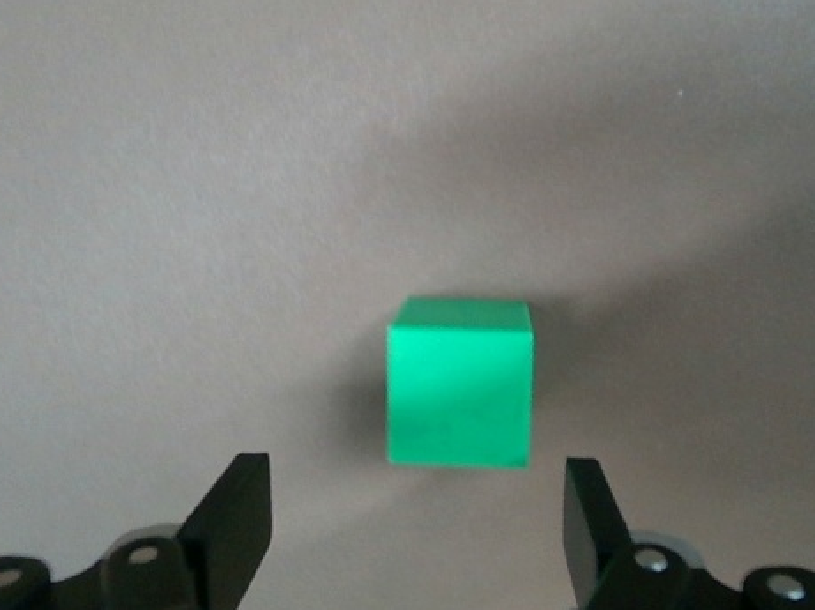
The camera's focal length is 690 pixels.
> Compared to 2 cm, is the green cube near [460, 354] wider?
Yes
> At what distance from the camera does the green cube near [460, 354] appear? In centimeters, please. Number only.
16.7
